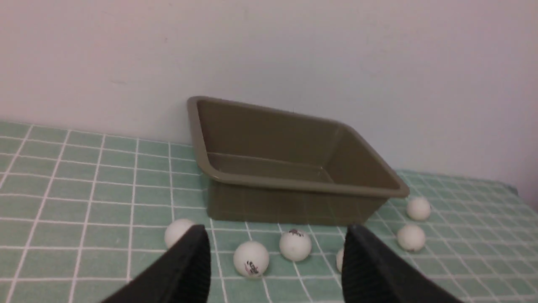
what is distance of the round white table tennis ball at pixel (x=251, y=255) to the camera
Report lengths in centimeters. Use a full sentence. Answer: The round white table tennis ball at pixel (x=251, y=255) has a depth from the camera of 41.4 cm.
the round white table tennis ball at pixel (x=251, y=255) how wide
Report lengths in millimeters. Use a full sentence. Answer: A grasp on the round white table tennis ball at pixel (x=251, y=255) requires a jaw opening of about 40 mm.
